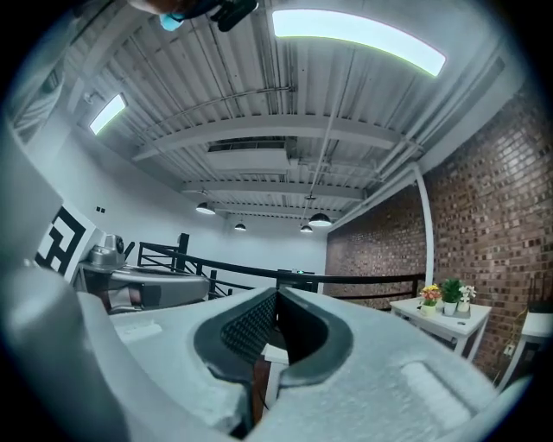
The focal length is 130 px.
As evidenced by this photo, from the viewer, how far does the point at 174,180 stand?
3.387m

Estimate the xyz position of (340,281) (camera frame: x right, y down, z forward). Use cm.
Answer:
(66.9, 64.6, 127.2)

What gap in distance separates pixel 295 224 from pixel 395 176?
162.40 inches

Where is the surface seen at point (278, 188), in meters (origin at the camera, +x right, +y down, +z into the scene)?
(0.014, -0.871, 3.314)

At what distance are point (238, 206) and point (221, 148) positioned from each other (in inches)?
122.72

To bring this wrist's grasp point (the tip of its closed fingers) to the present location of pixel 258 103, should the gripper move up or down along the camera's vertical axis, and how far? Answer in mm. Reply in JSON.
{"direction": "up", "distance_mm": 1624}

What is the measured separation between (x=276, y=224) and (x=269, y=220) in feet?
1.278

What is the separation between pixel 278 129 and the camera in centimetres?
145.6

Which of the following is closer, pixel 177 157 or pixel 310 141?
pixel 310 141

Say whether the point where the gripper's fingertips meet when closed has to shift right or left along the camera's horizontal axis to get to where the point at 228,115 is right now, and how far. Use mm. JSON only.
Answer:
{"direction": "left", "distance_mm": 721}

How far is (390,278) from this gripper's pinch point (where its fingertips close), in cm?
182.3

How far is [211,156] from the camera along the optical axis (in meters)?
2.019

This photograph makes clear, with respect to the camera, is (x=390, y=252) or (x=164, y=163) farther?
(x=164, y=163)

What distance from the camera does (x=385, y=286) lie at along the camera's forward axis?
193.7cm

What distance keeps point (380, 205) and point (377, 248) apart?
936 millimetres

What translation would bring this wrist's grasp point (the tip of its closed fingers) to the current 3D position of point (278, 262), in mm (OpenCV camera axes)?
(29, 1579, 5140)

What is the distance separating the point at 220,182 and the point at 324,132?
10.118ft

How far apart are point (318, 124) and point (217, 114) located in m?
1.459

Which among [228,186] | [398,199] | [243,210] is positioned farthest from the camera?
[243,210]

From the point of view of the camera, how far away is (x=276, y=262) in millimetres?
5243

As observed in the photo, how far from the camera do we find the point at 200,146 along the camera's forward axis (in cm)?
219.0

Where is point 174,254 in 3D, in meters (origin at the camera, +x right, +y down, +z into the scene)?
(-1.502, 0.462, 1.577)

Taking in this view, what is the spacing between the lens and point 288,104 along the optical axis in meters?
1.347

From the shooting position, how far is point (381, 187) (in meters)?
2.170

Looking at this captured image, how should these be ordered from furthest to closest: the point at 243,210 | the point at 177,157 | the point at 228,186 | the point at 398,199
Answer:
the point at 243,210 > the point at 228,186 > the point at 177,157 > the point at 398,199

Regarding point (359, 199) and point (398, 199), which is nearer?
point (398, 199)

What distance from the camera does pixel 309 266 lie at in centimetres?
518.6
